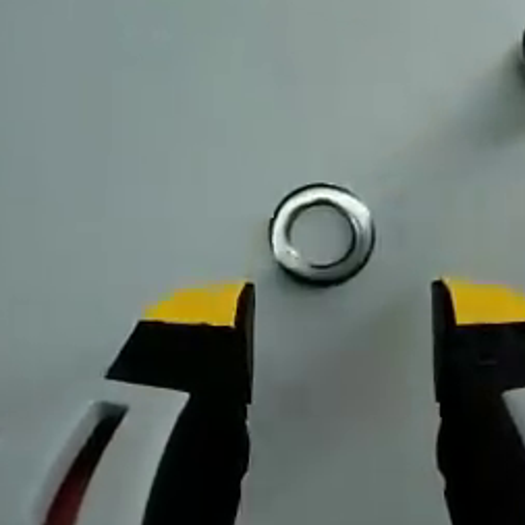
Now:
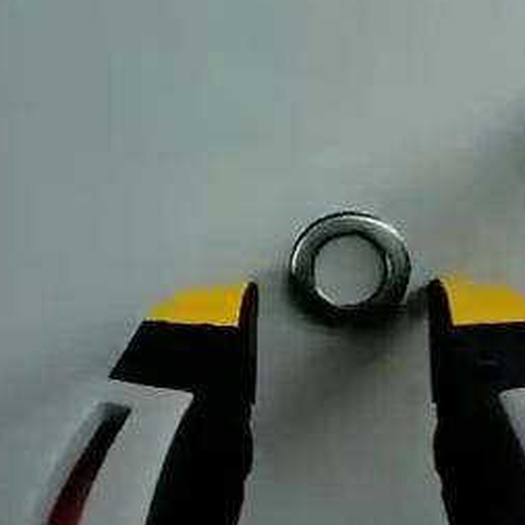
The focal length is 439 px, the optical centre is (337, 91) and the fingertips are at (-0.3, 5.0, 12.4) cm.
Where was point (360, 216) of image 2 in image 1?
[329, 188]
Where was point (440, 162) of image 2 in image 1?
[400, 142]
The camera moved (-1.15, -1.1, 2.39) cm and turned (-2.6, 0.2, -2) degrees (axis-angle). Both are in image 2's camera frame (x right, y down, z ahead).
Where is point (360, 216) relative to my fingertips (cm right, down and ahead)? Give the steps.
Match in image 1: (329, 188)
Lens distortion: small
With the camera's turn undone = (329, 188) rotated by (2.6, -0.2, 2) degrees = (325, 167)
Parallax in y = 167 - 216 = -49 px
Pixels from centre = 167 - 91 = 76 px
Depth = (focal length × move down - pixels from centre × move ahead) / parallax = (439 × (-1.1) - 76 × 2.39) / (-49) = (-482.9 - 181.64) / (-49) = -664.54 / (-49) = 13.6 cm
Right of the camera = (x - centre x) × depth / focal length = (360 - 337) × 13.6 / 439 = 0.7 cm
Down from the camera = (y - centre y) × depth / focal length = (216 - 91) × 13.6 / 439 = 3.9 cm
From the fingertips = (right, down, depth) - fingertips = (0.7, 3.9, 13.6) - (-0.3, 5.0, 12.4) = (1.0, -1.1, 1.2) cm
Between the fingers? maybe
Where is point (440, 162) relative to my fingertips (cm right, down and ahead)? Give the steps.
Match in image 1: (400, 142)
Lens distortion: too large to triangulate
Depth ≈ 13.6 cm
Right of the camera = (x - centre x) × depth / focal length = (440 - 337) × 13.6 / 439 = 3.2 cm
Down from the camera = (y - centre y) × depth / focal length = (162 - 91) × 13.6 / 439 = 2.2 cm
From the fingertips = (right, down, depth) - fingertips = (3.2, 2.2, 13.6) - (-0.3, 5.0, 12.4) = (3.5, -2.8, 1.2) cm
Between the fingers? no
